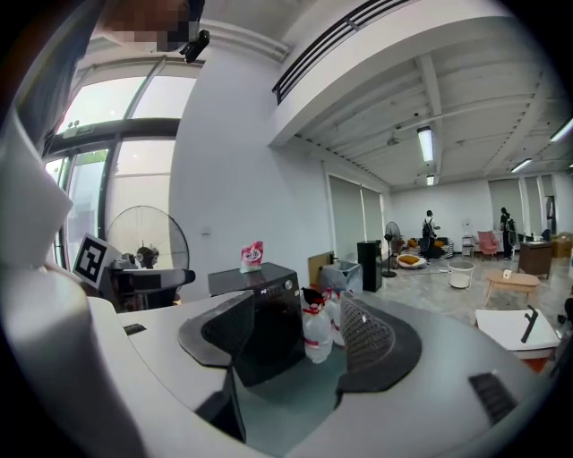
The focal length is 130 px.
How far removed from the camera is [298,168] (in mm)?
2097

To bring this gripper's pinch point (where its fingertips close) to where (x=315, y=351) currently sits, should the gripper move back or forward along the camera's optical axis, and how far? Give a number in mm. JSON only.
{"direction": "forward", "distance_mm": 799}

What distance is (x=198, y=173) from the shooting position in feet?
4.034

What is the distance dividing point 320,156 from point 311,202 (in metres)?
0.929

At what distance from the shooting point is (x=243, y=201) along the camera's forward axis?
1527 mm

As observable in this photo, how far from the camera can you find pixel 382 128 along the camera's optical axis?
5.369 ft

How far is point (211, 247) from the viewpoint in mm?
1297

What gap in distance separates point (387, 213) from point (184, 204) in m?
6.067

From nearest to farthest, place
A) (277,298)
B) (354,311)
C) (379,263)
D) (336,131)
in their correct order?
(354,311) < (277,298) < (336,131) < (379,263)

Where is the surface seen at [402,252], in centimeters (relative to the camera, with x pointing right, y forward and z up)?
(410.3, 416.7, -90.0)

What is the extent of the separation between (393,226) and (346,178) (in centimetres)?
178.2

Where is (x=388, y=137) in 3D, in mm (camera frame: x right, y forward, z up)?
(1727, 1847, 1642)

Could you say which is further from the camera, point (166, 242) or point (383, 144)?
point (383, 144)

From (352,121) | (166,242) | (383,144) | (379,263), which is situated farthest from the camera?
(379,263)

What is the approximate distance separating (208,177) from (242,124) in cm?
93.1

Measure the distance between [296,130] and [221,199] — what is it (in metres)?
1.257

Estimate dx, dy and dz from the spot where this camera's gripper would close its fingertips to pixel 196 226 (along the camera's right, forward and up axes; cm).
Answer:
(-96.5, 110.6, 7.1)

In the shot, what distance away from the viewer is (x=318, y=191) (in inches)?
92.44

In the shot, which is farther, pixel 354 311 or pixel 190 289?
pixel 190 289

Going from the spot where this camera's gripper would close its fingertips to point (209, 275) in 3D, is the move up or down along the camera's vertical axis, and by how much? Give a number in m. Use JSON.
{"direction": "down", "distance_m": 0.338}

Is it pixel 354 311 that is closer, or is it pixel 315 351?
pixel 354 311

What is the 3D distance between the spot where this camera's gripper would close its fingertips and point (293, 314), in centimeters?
99.5

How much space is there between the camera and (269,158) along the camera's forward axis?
1.768 meters

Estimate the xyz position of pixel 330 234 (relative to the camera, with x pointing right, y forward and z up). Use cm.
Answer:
(72.9, 247.7, -11.8)

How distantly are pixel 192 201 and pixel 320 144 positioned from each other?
2.262 metres

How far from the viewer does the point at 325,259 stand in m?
2.279

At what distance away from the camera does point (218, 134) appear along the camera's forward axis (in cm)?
134.5
